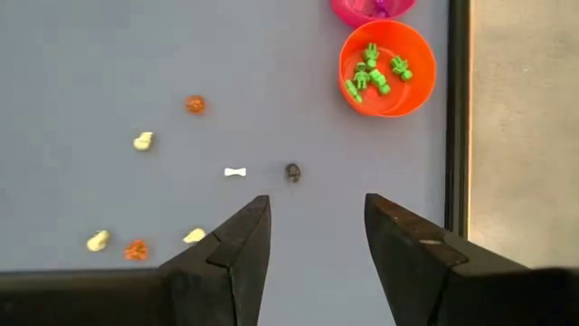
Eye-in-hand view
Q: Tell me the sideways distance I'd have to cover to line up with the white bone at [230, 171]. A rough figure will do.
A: Lining my fingers up with the white bone at [230, 171] takes a sideways move of 8cm to the left.
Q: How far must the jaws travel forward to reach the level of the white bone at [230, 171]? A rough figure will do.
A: The remaining forward travel before the fingers are even with the white bone at [230, 171] is 23cm.
